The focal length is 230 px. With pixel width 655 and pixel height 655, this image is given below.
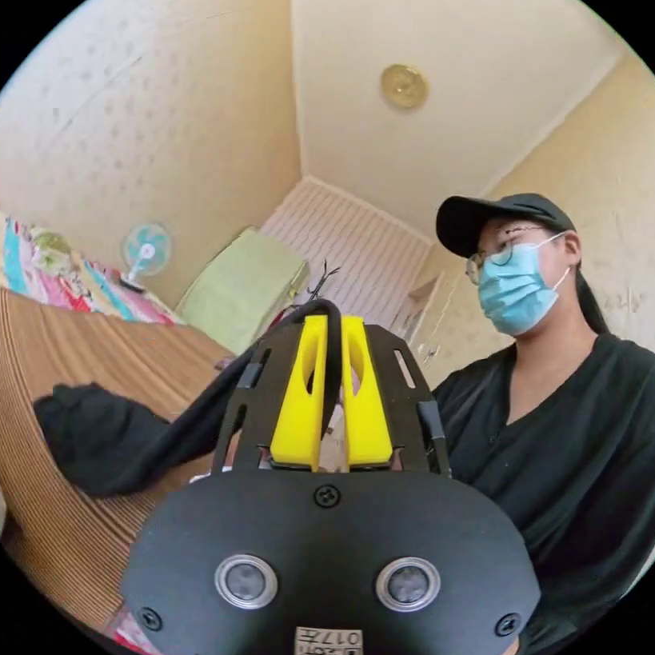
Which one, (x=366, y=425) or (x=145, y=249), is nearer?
(x=366, y=425)

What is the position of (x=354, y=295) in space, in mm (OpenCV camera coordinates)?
(351, -414, 2897)

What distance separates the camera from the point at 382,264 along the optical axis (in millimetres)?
2996

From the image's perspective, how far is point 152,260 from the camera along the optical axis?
4.253ft

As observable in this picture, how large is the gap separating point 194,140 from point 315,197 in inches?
80.67

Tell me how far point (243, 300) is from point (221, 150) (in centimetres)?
153.8

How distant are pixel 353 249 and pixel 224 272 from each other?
1699mm

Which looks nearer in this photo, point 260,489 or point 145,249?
point 260,489

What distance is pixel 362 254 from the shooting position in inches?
117.61

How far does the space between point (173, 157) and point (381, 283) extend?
8.852 feet

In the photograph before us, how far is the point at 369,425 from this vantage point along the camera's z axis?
71 mm

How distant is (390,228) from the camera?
3082mm

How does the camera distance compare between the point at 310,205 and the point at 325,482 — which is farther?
the point at 310,205

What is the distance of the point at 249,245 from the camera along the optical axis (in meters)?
2.543

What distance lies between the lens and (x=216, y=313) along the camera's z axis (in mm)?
2316

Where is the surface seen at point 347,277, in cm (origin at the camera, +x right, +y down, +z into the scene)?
(26.1, -65.0, 291.9)

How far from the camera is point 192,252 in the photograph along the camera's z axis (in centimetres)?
207.0
